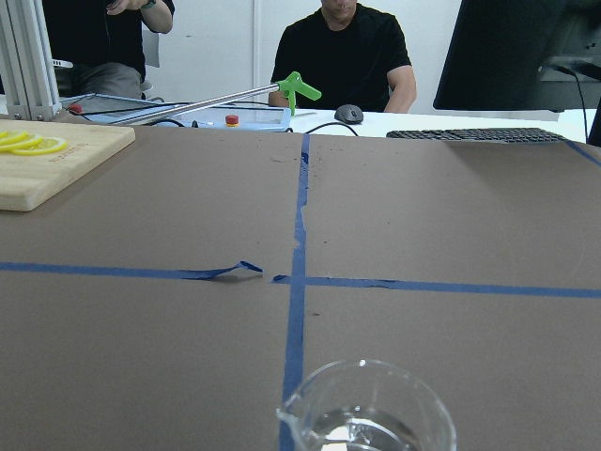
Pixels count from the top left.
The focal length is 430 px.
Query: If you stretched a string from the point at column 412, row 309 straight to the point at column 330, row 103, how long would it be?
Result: Approx. 1443 mm
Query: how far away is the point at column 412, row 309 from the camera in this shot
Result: Approx. 283 mm
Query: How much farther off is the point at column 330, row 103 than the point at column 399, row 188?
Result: Approx. 1153 mm
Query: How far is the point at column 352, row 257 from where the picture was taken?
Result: Approx. 338 mm
